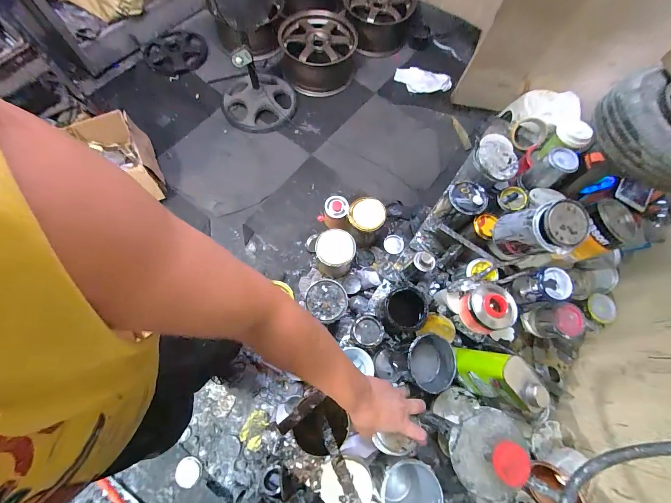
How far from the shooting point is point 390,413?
0.500 m

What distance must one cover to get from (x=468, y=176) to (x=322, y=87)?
1.357 meters

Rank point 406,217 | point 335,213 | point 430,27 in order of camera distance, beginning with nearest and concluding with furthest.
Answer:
point 335,213 < point 406,217 < point 430,27

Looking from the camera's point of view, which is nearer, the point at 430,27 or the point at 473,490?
the point at 473,490

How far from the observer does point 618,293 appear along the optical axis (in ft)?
2.607

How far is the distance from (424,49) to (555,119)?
101.9 cm

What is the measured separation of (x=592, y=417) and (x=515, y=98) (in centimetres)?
174.6

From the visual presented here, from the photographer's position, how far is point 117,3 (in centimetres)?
164.0

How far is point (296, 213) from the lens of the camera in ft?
4.995

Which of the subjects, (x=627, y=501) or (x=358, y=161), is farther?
(x=358, y=161)

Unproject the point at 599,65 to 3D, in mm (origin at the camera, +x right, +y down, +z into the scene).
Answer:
(1361, -959, 1499)

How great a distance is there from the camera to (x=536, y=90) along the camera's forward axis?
1.672 metres

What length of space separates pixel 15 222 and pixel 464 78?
2120 millimetres

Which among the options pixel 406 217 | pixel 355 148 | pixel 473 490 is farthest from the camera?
pixel 355 148

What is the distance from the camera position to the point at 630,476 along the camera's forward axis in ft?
1.632

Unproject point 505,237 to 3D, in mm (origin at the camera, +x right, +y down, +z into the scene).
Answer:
(397, -34, 679)

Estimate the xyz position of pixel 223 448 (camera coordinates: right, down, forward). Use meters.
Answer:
(-0.439, 0.776, 1.144)

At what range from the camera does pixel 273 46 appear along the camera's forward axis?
6.536ft

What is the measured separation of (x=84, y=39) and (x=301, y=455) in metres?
2.309

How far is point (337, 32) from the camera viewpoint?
1.800 meters

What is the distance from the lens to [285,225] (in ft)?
4.828

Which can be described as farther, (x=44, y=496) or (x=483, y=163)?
(x=483, y=163)

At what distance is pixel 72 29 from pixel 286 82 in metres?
1.135
